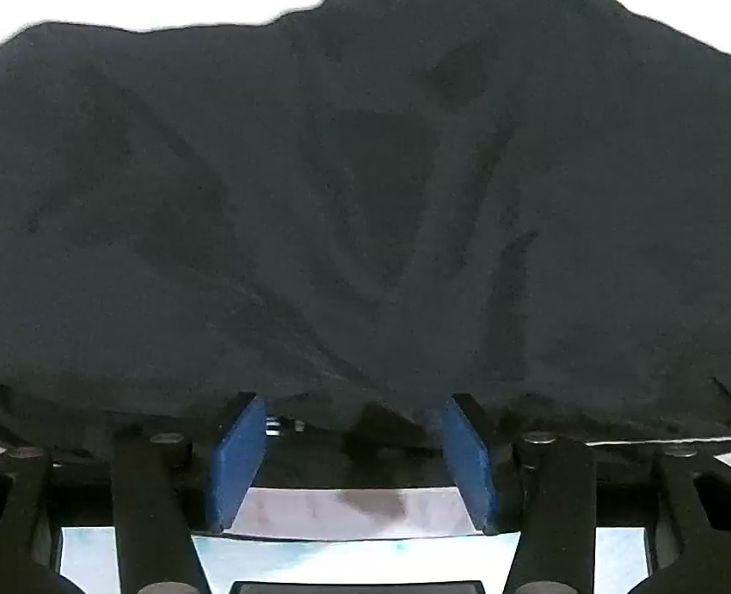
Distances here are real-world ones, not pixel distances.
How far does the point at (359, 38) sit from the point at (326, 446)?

17.5 centimetres.

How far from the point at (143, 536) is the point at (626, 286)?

19.2 centimetres.

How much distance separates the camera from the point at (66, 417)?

18.9 centimetres.

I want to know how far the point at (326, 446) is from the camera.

19.7 centimetres.

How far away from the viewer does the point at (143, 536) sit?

7.4 centimetres.

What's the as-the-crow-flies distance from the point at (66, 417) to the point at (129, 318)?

4.0 centimetres.

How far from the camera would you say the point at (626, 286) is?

21.9 centimetres.

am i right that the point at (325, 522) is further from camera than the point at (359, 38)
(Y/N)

N.

